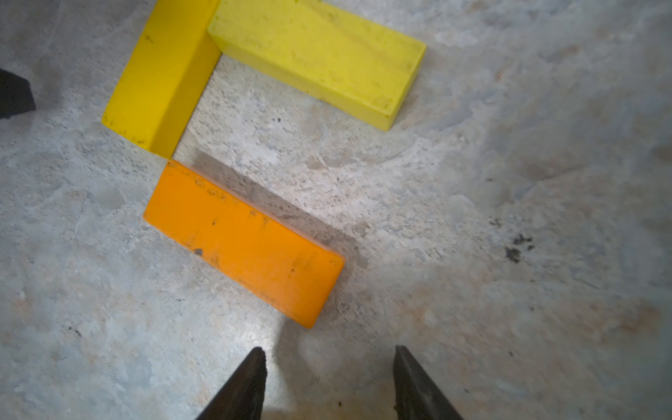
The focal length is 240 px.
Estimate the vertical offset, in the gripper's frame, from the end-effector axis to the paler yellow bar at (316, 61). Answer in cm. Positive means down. -9.9
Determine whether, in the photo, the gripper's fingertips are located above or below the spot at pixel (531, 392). above
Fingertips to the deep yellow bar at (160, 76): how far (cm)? 13.6
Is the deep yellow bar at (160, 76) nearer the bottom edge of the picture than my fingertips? no
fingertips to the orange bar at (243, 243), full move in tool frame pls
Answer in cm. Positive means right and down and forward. [-3.5, -3.7, +2.1]
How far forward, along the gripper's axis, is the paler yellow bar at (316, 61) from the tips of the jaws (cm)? 5.1
